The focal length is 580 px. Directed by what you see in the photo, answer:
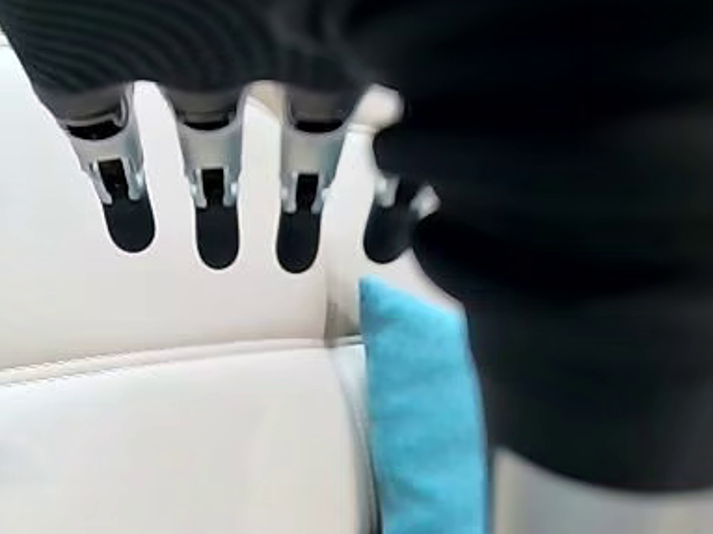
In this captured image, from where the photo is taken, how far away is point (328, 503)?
1.251 feet

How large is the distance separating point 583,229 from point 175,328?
31.8 cm

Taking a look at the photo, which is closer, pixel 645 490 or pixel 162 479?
pixel 645 490

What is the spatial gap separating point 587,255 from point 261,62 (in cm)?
5.2

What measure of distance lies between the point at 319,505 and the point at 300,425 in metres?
0.06

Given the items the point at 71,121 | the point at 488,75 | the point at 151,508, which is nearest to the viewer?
the point at 488,75

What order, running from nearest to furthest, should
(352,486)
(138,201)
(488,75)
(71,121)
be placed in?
(488,75), (71,121), (138,201), (352,486)

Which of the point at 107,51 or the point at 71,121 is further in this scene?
the point at 71,121

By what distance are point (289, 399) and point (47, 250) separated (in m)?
0.17

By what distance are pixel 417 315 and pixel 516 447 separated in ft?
1.32

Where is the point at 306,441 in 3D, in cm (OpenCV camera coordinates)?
(-3.4, 11.9, 38.3)

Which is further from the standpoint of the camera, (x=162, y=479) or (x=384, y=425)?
(x=384, y=425)

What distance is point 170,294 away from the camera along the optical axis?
34.5 cm

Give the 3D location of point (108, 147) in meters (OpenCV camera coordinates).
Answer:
(-0.056, -0.027, 0.134)

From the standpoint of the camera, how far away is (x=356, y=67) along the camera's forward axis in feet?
0.23

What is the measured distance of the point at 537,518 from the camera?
62 mm

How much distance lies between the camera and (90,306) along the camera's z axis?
31.7cm

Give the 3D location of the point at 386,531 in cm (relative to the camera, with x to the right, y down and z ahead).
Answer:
(2.3, 20.1, 42.4)

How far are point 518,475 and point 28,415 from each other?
30.7cm

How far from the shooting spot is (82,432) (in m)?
0.30

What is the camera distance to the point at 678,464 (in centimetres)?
5.6

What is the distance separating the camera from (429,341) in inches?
17.97

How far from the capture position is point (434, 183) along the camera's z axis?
0.211 ft
